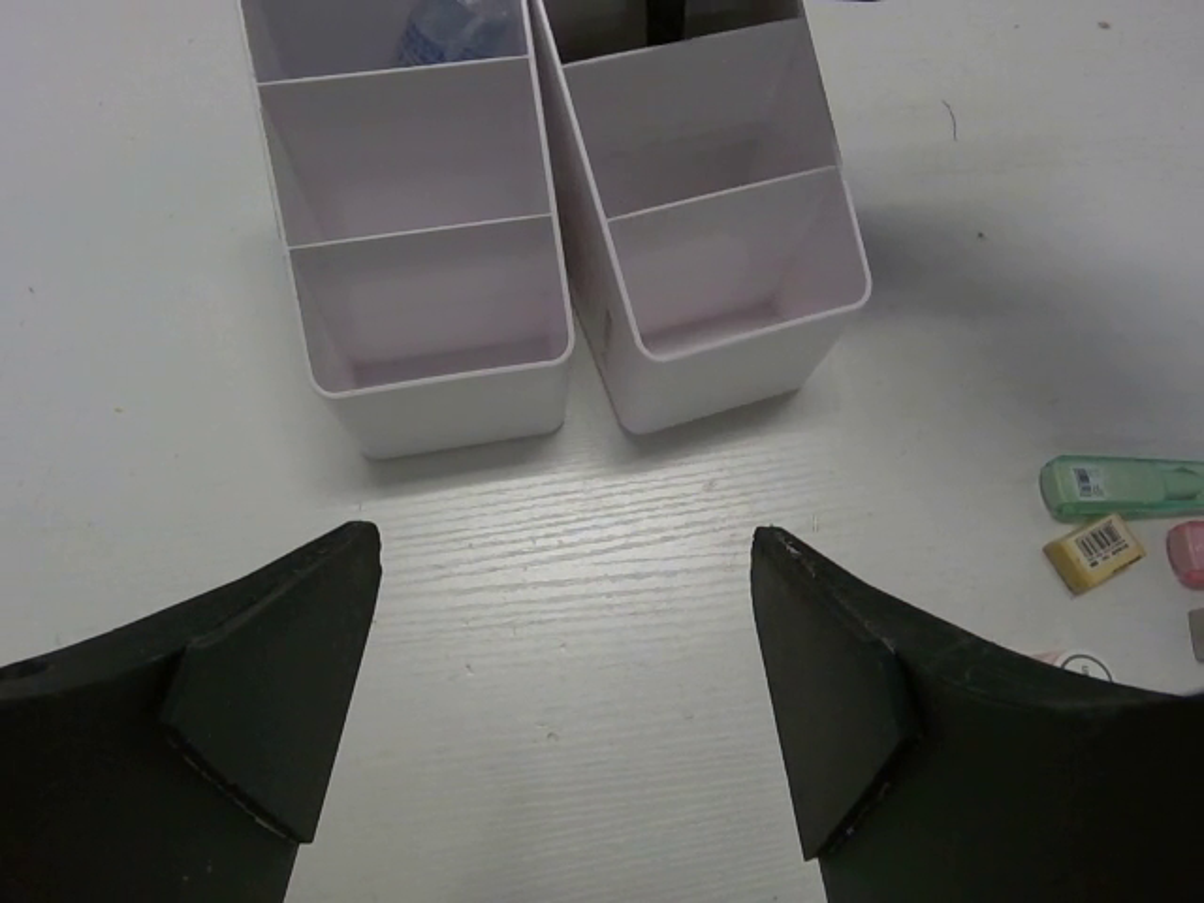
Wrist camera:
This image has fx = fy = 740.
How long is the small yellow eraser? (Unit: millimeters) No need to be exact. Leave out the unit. 36
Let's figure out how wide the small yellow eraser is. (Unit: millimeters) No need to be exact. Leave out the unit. 23
